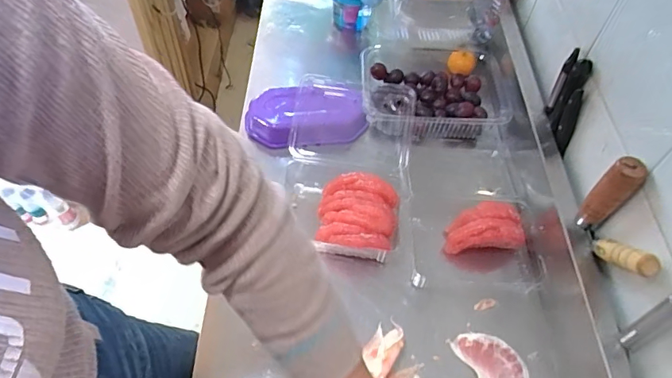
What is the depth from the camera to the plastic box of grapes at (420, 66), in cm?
78.7
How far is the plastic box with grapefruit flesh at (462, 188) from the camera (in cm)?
65.8
